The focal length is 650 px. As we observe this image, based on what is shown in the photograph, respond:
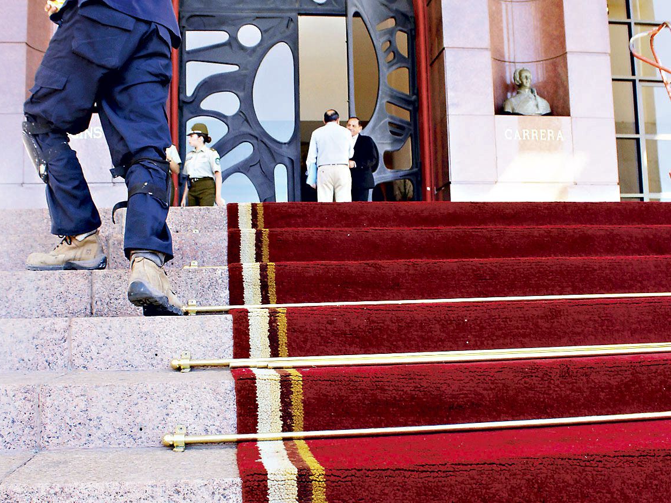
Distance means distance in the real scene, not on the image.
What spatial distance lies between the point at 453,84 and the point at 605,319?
210 inches

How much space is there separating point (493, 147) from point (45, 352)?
5.84 metres

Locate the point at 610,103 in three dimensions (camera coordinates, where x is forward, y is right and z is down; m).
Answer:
(7.18, 3.05, -1.64)

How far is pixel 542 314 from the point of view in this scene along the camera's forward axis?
2.20 meters

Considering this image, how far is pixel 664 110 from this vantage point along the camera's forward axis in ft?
27.1

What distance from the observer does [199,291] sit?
2520 millimetres

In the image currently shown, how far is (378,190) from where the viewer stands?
28.4ft

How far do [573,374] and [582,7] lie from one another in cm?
658

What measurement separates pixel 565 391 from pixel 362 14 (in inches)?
269

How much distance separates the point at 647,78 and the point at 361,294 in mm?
7369

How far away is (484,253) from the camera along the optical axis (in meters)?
3.00

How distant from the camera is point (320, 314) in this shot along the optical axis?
6.98ft

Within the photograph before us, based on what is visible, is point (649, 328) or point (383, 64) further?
point (383, 64)

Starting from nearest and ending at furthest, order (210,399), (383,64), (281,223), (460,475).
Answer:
1. (460,475)
2. (210,399)
3. (281,223)
4. (383,64)

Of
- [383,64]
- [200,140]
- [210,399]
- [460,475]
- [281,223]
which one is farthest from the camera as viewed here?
[383,64]

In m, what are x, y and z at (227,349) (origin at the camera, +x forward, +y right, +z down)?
(2.08, -0.35, 0.32)

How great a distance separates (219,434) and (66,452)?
399mm

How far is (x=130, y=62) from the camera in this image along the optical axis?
235cm

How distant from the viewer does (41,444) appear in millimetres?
1752

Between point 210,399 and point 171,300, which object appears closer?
point 210,399

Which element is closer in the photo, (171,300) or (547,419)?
(547,419)

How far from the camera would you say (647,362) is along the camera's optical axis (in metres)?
1.95

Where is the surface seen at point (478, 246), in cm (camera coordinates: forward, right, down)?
(300, 66, -2)
